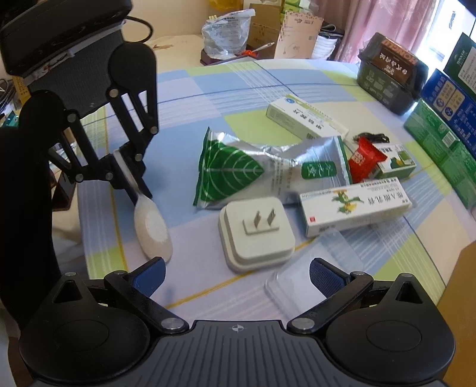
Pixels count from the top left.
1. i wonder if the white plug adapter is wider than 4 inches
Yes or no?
no
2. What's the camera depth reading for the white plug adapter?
7.3 inches
